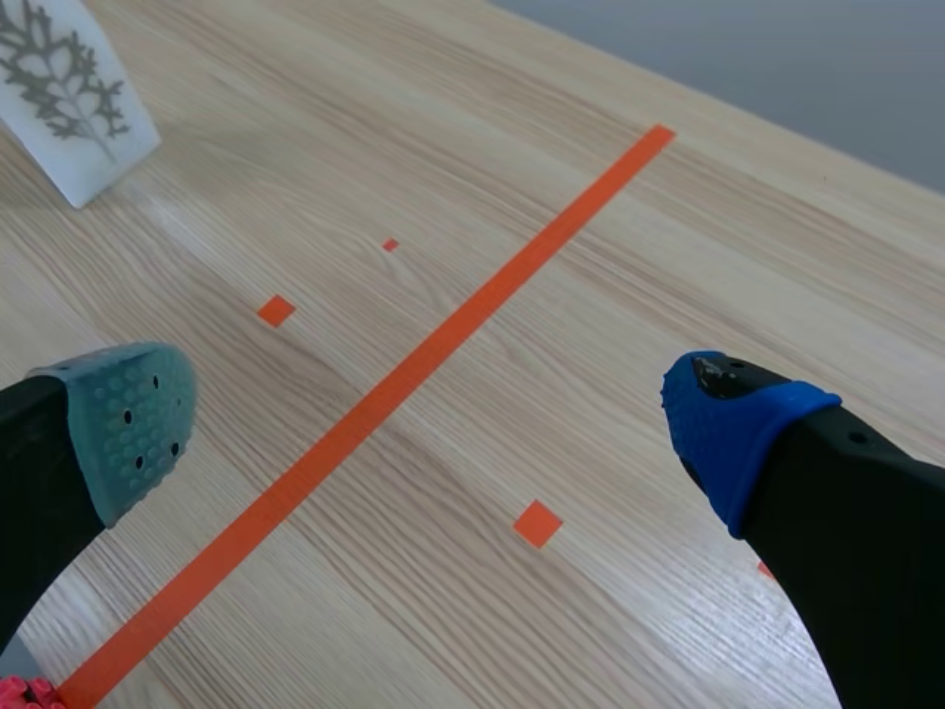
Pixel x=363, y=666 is 0 mm above the table.
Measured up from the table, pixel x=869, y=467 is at 242 mm.
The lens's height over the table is 307 mm.
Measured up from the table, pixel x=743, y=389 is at 228 mm.
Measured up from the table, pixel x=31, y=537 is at 226 mm.
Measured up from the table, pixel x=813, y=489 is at 232 mm.
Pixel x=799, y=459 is 232 mm above the table.
